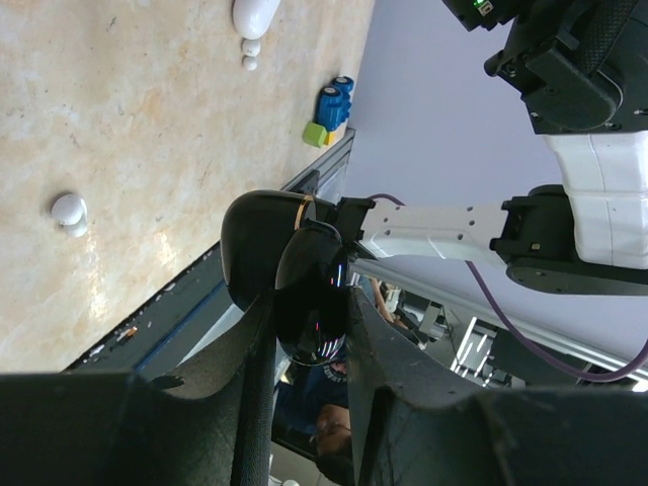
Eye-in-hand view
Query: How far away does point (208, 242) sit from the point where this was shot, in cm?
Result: 46 centimetres.
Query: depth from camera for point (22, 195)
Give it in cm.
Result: 23 centimetres.
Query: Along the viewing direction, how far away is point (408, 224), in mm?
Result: 542 millimetres.
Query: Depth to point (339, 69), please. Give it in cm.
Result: 68 centimetres.
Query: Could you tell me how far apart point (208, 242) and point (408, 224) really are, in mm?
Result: 242 millimetres.
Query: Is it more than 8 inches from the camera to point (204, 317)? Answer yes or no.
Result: Yes.
